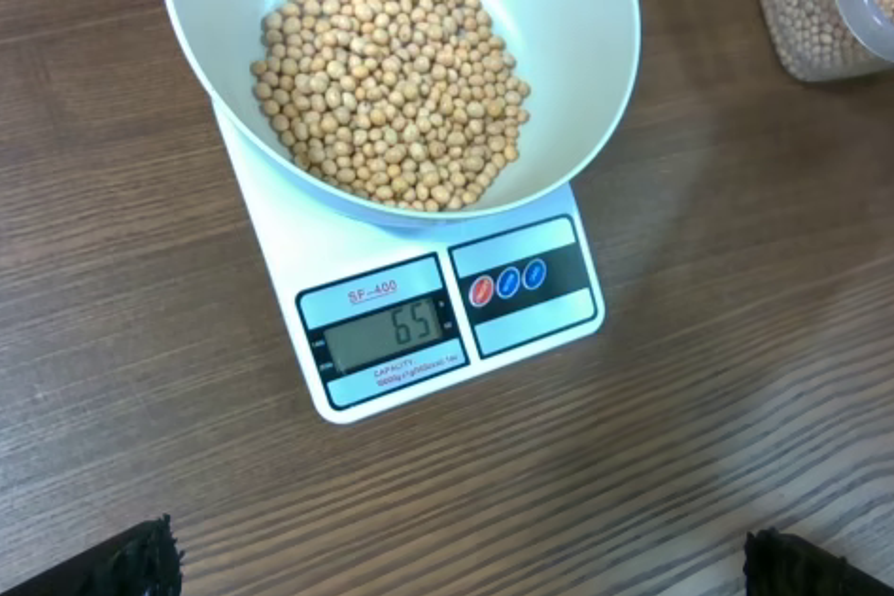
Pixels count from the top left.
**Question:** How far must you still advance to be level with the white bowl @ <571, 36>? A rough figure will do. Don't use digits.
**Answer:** nine inches

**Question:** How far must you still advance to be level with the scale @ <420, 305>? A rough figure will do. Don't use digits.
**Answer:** eight inches

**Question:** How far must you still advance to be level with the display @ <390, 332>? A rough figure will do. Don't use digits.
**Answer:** seven inches

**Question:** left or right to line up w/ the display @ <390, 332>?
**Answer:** left

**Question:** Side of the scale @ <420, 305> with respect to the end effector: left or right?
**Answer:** left

